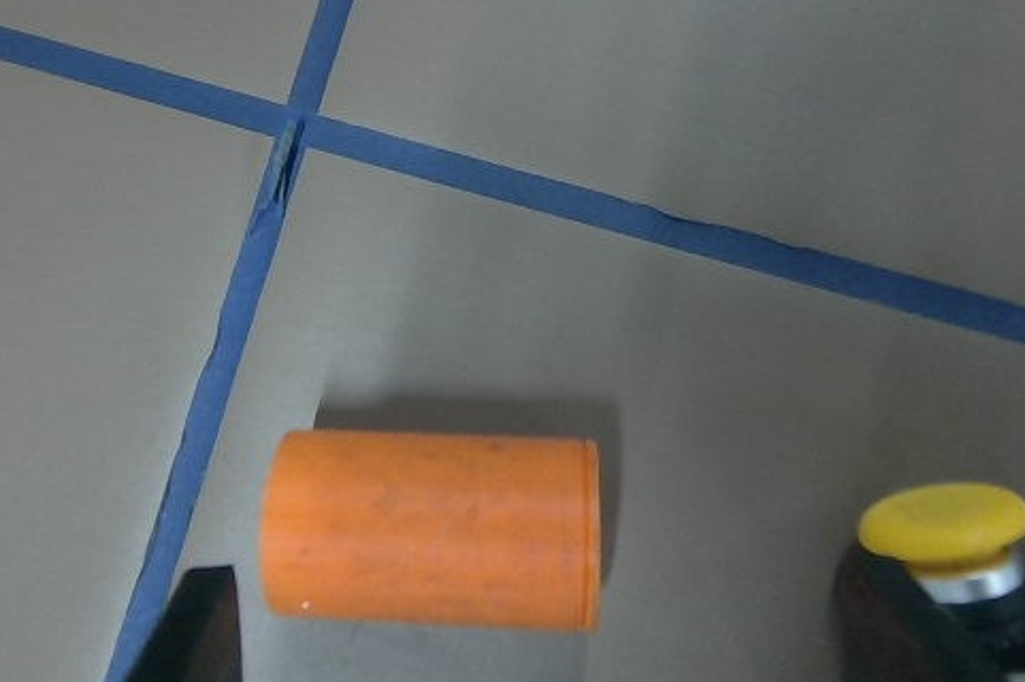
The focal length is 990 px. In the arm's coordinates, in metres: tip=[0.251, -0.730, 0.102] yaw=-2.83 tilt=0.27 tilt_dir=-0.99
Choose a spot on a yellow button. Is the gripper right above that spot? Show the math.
Yellow button: at (957, 525)
Spot straight below the gripper: (535, 520)
Offset right in the image ≈ 0.096 m
Offset up in the image ≈ -0.002 m
Image right, in the arm's axes = (cos(yaw), sin(yaw)) = (cos(-2.83), sin(-2.83)) = (-0.952, -0.307)
Image up, in the arm's axes = (-sin(yaw), cos(yaw)) = (0.307, -0.952)
Move = offset right × image right + offset up × image up = 0.096 × (-0.952, -0.307) + (-0.002) × (0.307, -0.952) = (-0.092, -0.028) m
Goal = tip + move = (0.251, -0.730) + (-0.092, -0.028) = (0.159, -0.758) m
Distance to move = √((-0.092)² + (-0.028)²) = 0.096 m
Lined up (within 0.02 m)? 0.096 ≥ 0.02, so no
